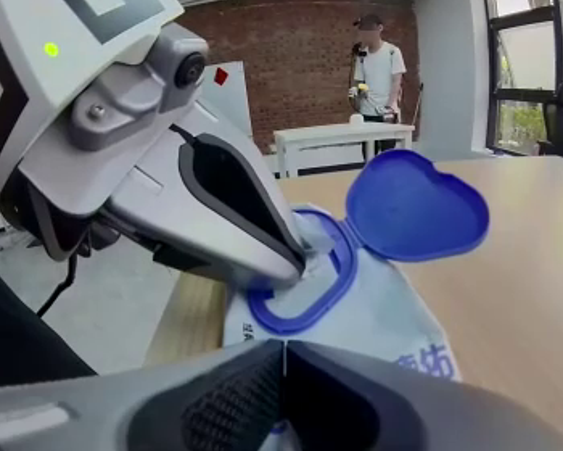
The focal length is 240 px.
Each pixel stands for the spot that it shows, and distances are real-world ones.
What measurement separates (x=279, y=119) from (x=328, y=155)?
97.8 cm

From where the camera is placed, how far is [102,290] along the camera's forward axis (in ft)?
5.479

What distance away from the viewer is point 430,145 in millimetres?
3506

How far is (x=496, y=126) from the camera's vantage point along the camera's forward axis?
2.433 meters

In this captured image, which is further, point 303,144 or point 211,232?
point 303,144

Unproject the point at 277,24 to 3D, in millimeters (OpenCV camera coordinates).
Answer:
(-67, -2855, 2864)

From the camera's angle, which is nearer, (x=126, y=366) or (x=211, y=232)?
(x=211, y=232)

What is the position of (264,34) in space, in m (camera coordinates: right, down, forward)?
(-0.249, -2.717, 2.917)

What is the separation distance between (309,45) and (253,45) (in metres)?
0.816

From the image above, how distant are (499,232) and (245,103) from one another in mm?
3025

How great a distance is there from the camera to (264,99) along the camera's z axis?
3.331m

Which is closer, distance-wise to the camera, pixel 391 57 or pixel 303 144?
pixel 303 144

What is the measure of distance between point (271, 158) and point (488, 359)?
3815mm

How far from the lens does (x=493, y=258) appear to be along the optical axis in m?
0.190

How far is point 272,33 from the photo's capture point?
114.60 inches

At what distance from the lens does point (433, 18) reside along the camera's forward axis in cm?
252.8

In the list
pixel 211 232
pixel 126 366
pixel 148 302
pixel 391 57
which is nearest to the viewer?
pixel 211 232

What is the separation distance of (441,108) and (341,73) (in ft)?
5.286

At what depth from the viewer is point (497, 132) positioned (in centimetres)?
246.2

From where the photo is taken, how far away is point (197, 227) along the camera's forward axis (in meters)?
0.114

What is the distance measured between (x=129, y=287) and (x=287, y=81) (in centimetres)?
328.2

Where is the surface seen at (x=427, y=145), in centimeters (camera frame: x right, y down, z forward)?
(243.7, -133.2, 358.2)

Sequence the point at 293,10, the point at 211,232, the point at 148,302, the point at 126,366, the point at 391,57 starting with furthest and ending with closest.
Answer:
the point at 293,10 > the point at 391,57 > the point at 148,302 > the point at 126,366 > the point at 211,232
